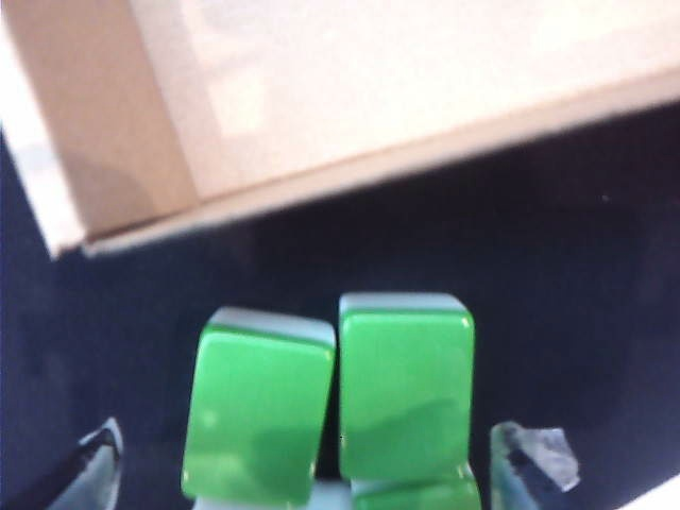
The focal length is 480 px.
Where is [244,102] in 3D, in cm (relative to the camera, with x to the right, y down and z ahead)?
(-2.7, -4.0, 12.5)

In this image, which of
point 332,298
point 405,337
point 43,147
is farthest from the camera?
point 332,298

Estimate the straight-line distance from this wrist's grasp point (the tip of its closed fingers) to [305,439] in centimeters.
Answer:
2.4

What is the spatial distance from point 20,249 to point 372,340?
98 mm

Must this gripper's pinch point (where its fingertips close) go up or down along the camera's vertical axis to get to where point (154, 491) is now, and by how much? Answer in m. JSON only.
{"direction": "down", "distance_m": 0.032}

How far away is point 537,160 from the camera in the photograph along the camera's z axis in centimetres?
13.1

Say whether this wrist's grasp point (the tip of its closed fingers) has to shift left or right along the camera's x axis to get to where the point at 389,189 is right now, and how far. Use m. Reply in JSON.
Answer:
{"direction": "right", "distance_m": 0.020}

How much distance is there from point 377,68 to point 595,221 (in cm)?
7.3

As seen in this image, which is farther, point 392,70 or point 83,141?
point 392,70

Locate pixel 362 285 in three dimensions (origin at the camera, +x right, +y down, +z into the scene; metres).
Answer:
(0.004, 0.008, 0.136)

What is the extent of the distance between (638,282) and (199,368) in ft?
0.400

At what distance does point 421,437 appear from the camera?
0.392 ft

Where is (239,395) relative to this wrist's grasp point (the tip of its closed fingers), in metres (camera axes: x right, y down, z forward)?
(-0.017, -0.005, 0.020)

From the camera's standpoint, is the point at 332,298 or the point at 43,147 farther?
the point at 332,298

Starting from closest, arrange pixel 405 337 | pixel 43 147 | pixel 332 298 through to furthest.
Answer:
pixel 43 147, pixel 405 337, pixel 332 298

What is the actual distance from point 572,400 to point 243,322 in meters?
0.099

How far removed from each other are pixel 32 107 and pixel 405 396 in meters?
0.094

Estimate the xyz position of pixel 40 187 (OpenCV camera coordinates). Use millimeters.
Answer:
(-45, -10, 70)

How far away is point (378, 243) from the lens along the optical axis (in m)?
0.134

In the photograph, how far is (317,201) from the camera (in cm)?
13.1

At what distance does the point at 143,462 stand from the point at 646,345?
15.1cm

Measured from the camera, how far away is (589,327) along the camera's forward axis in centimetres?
14.0

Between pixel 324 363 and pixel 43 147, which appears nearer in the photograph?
pixel 43 147

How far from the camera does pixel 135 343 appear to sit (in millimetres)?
136

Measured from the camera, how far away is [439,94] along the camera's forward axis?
0.415 ft

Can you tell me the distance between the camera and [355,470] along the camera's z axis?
0.394ft

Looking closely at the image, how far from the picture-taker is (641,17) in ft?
0.409
